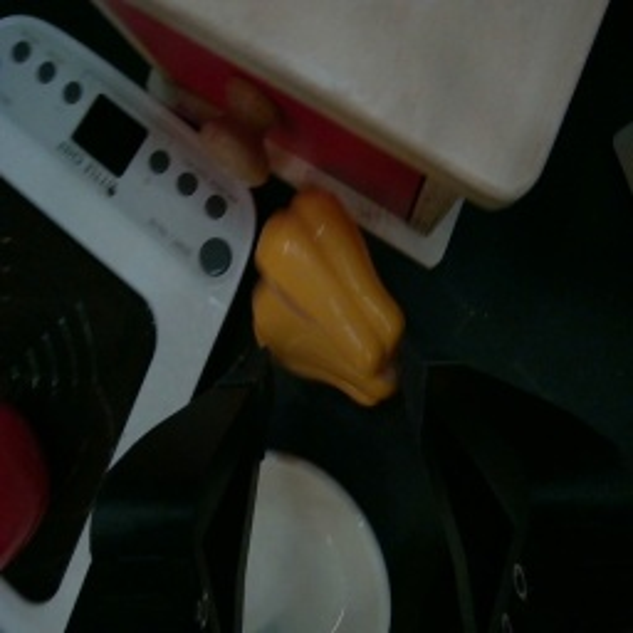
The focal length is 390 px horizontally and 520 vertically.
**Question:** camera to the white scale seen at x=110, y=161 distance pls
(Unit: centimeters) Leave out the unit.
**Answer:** 15.6

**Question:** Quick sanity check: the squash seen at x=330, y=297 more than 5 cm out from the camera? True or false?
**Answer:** true

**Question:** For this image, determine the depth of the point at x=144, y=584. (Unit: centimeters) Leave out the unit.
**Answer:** 6.7

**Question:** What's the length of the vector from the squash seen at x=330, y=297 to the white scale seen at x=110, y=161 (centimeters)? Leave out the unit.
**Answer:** 10.1

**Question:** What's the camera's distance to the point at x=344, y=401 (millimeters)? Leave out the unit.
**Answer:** 166

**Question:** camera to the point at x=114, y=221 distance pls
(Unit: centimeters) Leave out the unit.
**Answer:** 15.3

